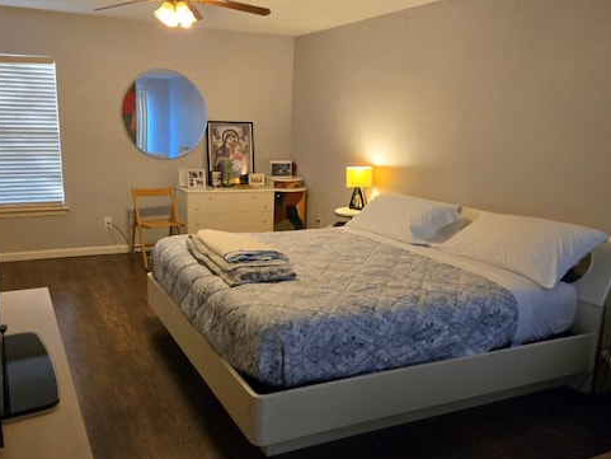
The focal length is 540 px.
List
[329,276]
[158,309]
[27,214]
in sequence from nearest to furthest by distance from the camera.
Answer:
[329,276], [158,309], [27,214]

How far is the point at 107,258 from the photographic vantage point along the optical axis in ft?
17.1

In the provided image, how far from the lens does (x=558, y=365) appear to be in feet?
9.14

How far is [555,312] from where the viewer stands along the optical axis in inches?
111

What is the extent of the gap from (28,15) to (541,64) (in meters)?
4.23

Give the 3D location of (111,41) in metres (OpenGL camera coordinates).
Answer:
(-1.87, 1.80, -5.11)

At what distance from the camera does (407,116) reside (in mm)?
4496

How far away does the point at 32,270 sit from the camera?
15.4ft

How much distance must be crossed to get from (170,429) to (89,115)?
3.72 metres

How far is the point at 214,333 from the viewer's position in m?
2.44

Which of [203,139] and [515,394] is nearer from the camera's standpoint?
[515,394]

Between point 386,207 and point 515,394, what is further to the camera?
point 386,207

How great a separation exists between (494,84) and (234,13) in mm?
2310

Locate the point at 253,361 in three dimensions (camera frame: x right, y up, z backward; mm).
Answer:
(-210, -531, -2119)

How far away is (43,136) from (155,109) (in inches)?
43.5

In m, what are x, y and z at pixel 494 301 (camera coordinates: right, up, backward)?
(0.90, -0.35, -2.61)

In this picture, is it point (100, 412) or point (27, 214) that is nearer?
point (100, 412)

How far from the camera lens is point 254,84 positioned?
5.90 metres

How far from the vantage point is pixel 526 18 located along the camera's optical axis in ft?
11.5

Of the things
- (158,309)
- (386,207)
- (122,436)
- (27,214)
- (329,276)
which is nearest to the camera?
(122,436)

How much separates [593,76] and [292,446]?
8.50ft

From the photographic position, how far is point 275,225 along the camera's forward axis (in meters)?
5.91

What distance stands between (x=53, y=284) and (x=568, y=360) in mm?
3796
